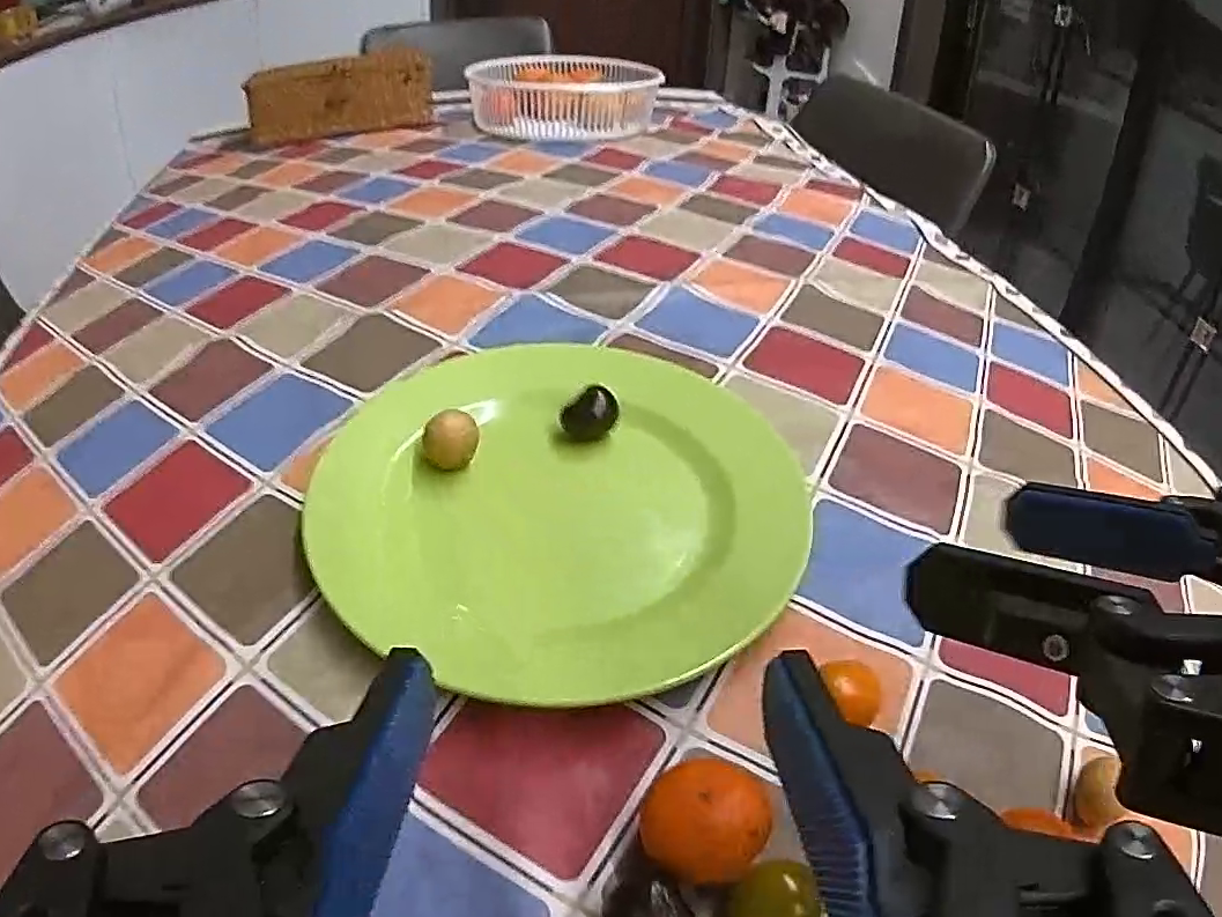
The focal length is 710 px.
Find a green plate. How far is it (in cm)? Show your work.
Pixel: (557, 571)
Opposite edges: (302, 526), (811, 526)
Apparent size = 811 - 302 = 509 px
Physical size ≈ 21.5 cm
Distance from the camera = focal length * physical size / apparent size = 710 * 21.5 / 509 = 30.0 cm
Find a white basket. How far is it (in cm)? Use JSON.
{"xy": [615, 106], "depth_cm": 81.3}
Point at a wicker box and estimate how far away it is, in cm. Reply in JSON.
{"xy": [339, 96], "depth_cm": 79.0}
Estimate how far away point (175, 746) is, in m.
0.219
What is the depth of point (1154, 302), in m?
1.099
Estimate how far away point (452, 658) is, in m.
0.241
